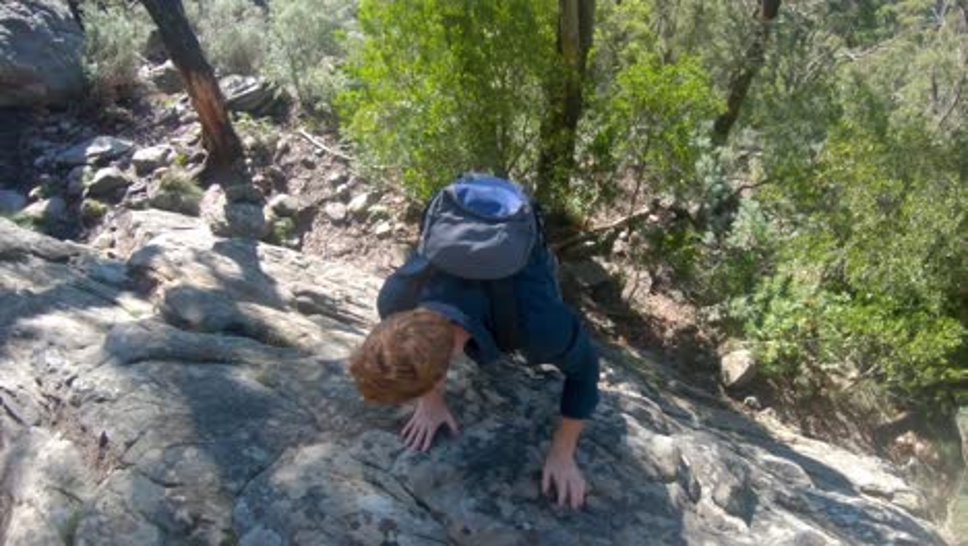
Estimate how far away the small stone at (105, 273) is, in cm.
401.6
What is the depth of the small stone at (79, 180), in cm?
718.0
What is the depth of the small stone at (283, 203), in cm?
722.7
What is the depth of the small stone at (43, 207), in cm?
686.7
